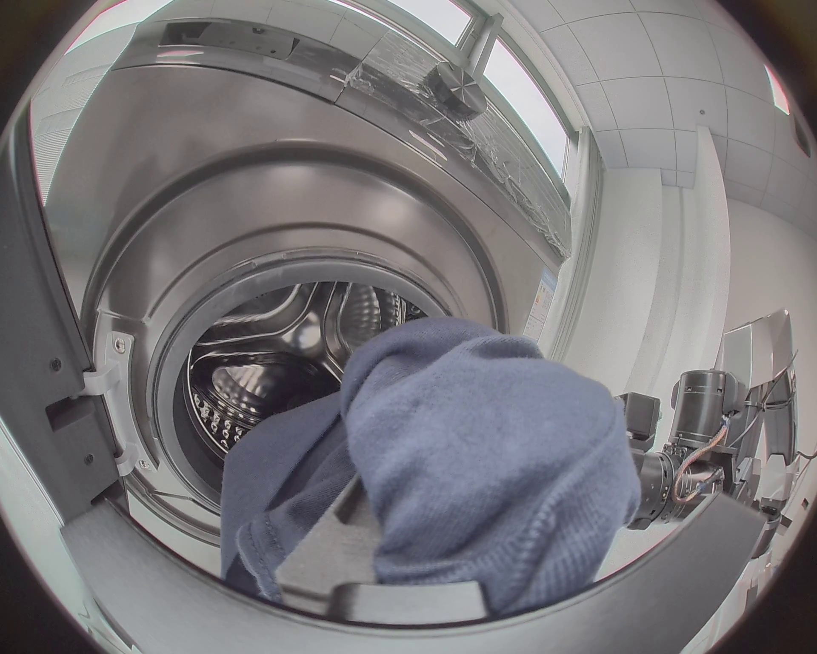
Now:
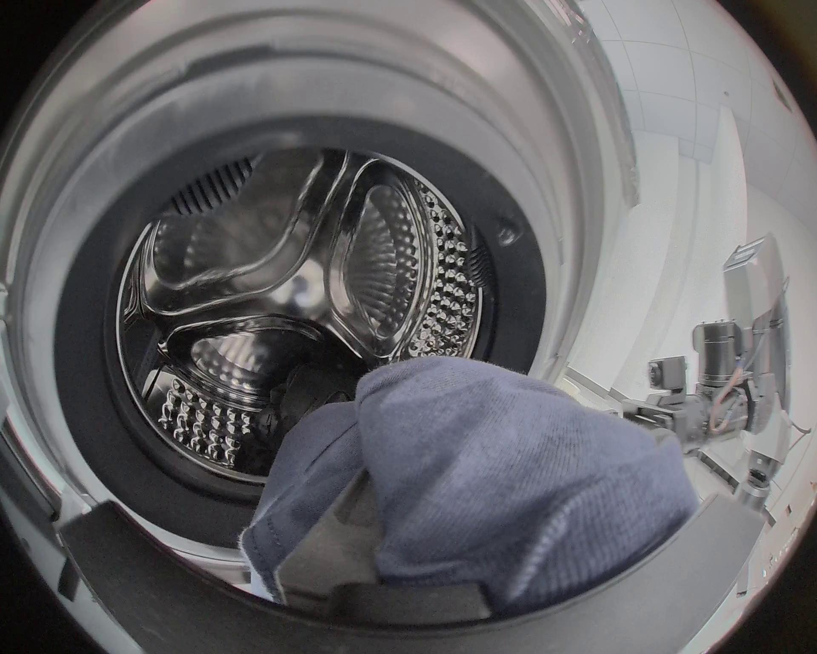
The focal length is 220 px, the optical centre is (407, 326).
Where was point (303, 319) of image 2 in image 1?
[303, 357]
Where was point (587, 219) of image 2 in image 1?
[482, 288]
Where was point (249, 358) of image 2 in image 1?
[257, 387]
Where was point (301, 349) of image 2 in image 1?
[300, 381]
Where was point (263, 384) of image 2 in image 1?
[267, 409]
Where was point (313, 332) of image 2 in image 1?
[311, 368]
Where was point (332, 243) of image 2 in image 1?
[328, 300]
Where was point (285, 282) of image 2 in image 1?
[291, 329]
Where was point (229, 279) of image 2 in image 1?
[247, 324]
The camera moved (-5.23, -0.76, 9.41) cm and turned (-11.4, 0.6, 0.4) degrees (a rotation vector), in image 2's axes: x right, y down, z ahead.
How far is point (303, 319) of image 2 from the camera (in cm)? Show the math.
Same point in image 1: (303, 357)
Lens distortion: small
Corrected for the turn = (303, 357) rotated by (11.4, -0.6, -0.4) degrees = (301, 314)
Shift in y = 314 − 319 = -5 px, too small to triangulate
Depth ≈ 33.1 cm
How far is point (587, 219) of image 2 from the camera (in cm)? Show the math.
Same point in image 1: (482, 288)
Lens distortion: too large to triangulate
Depth ≈ 12.0 cm
